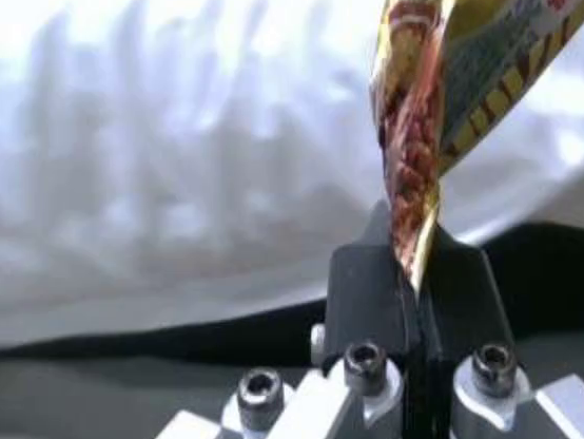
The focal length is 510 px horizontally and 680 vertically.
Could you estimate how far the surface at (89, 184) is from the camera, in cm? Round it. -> 56
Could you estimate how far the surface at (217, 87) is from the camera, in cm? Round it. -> 48
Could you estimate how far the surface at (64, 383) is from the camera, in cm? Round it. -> 75
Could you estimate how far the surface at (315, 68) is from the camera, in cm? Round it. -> 45
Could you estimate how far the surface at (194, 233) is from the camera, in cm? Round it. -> 54
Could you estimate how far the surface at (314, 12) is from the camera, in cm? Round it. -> 45
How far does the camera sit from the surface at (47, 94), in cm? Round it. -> 54
